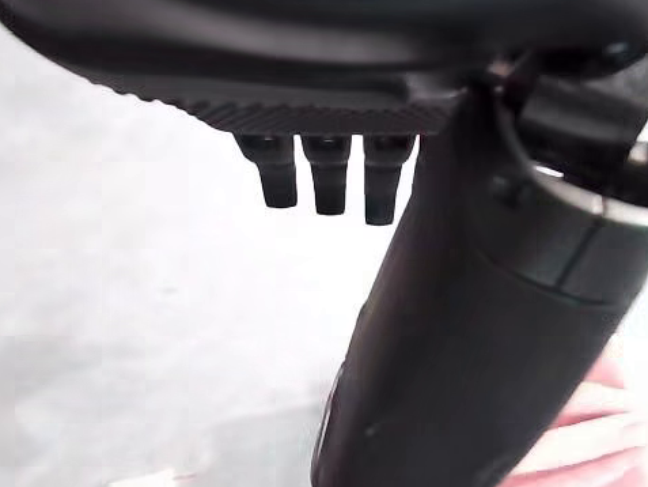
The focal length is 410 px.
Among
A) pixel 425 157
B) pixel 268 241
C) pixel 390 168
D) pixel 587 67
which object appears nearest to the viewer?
pixel 587 67

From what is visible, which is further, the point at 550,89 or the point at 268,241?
the point at 268,241

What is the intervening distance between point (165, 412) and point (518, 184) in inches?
26.14

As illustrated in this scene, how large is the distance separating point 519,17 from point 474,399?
0.178ft

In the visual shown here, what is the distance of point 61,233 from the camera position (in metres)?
0.651

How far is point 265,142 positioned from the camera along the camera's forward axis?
131mm

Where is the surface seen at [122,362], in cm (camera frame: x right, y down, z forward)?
(-28.6, 17.1, 62.5)

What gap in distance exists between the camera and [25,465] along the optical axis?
0.629 metres

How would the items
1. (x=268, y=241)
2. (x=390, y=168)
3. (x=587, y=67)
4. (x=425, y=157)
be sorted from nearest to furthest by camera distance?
1. (x=587, y=67)
2. (x=425, y=157)
3. (x=390, y=168)
4. (x=268, y=241)

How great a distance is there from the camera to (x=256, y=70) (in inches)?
2.07

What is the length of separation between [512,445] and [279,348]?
1.803ft

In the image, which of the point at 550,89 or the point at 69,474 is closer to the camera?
the point at 550,89

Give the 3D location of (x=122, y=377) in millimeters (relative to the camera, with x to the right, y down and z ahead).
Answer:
(-285, 192, 623)

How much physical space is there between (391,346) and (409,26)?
0.049 metres

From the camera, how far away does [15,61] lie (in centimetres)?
68.7

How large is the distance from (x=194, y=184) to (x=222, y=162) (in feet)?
0.169

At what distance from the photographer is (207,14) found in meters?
0.046

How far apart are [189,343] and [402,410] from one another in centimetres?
59.2

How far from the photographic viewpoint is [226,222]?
2.040 feet

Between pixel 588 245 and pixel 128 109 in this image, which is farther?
pixel 128 109

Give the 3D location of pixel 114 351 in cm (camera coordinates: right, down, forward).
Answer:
(-29.9, 15.6, 62.7)

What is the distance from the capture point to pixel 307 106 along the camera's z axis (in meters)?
0.066

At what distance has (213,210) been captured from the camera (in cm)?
62.6
